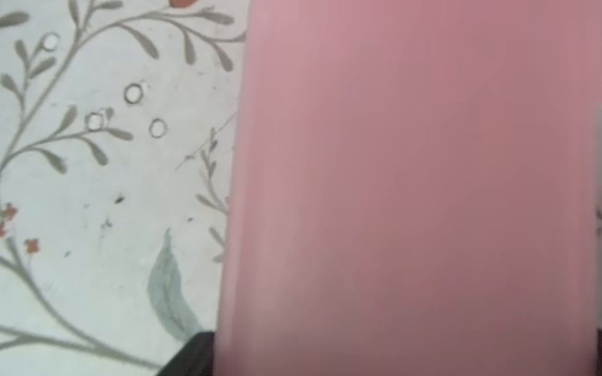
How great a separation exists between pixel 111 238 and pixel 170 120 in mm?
34

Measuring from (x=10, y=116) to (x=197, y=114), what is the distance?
0.05m

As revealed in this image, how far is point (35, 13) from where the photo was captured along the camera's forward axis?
0.472 ft

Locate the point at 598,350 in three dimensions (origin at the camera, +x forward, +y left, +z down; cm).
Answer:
(8.5, -6.1, 3.1)

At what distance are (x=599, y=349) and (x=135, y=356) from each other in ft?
0.38

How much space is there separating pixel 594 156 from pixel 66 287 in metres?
0.15

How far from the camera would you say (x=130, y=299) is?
5.37 inches

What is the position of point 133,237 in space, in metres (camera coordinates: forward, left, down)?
(0.136, 0.044, 0.011)

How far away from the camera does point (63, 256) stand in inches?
5.55

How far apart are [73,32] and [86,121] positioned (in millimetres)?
26

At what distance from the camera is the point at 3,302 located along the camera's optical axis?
144 millimetres

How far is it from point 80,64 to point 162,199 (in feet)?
0.15

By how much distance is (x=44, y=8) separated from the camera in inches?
5.64

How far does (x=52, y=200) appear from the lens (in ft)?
0.47

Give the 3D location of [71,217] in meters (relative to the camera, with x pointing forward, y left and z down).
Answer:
(0.140, 0.061, 0.006)

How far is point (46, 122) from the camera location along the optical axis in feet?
0.47

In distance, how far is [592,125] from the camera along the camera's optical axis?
0.10m

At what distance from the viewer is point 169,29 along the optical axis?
0.441 feet
